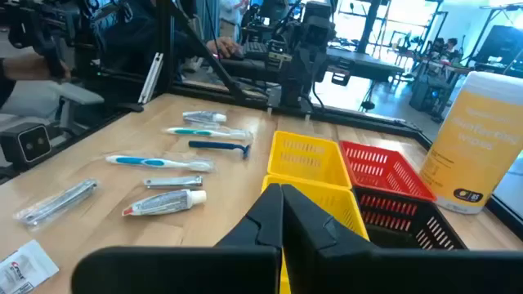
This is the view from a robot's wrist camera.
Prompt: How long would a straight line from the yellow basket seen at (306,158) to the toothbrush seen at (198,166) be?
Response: About 0.192 m.

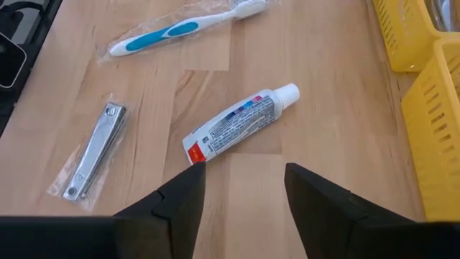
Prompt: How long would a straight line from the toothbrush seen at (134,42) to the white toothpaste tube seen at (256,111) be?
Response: About 0.141 m.

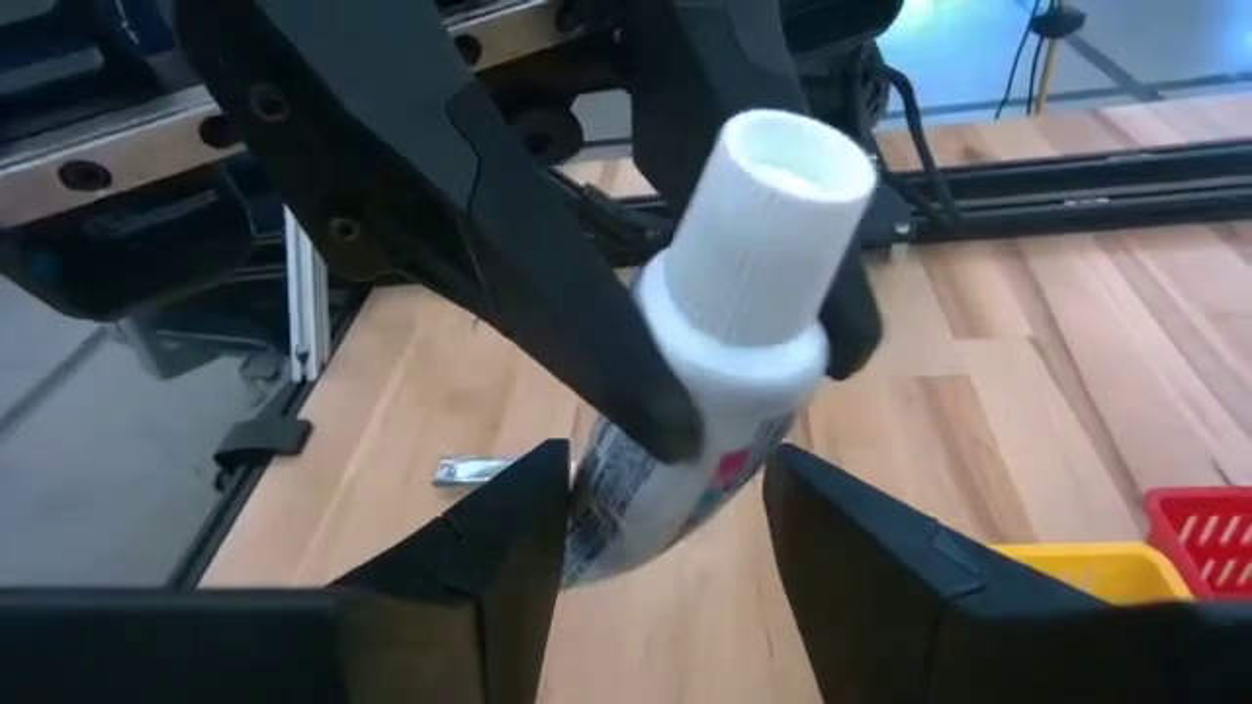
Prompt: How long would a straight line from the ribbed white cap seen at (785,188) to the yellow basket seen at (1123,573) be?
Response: About 0.253 m.

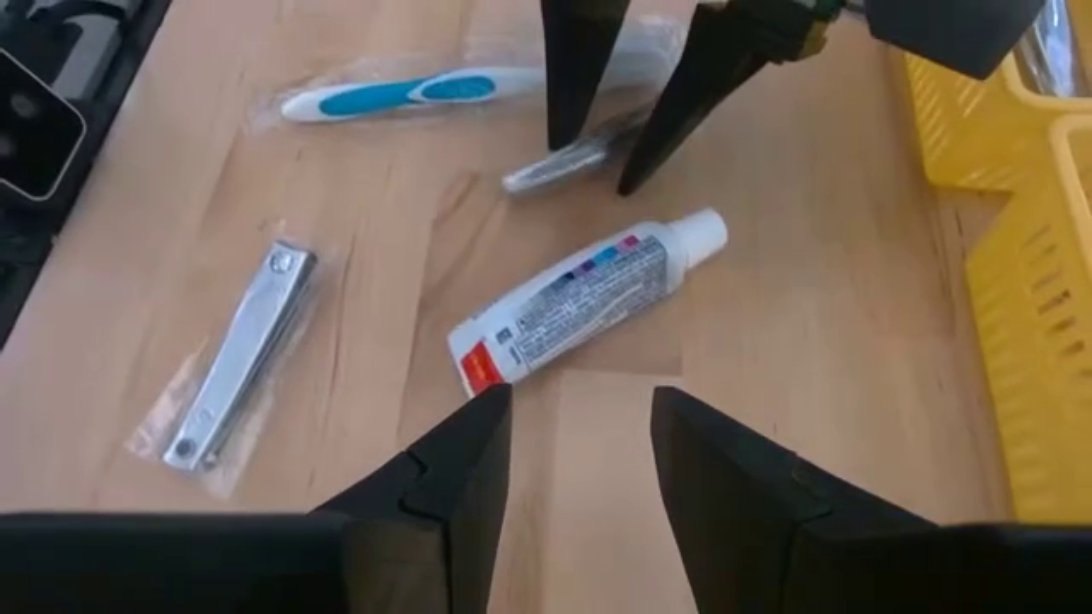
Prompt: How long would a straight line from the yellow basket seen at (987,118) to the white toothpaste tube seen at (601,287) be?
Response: About 0.133 m.

